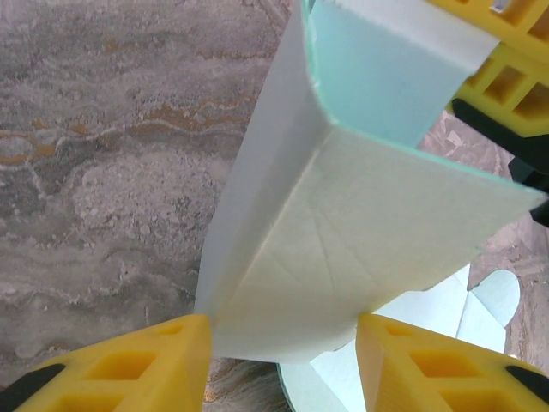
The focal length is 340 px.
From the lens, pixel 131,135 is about 143 millimeters away.
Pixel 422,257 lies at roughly 77 millimeters from the camera.
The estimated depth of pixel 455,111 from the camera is 118 millimeters.
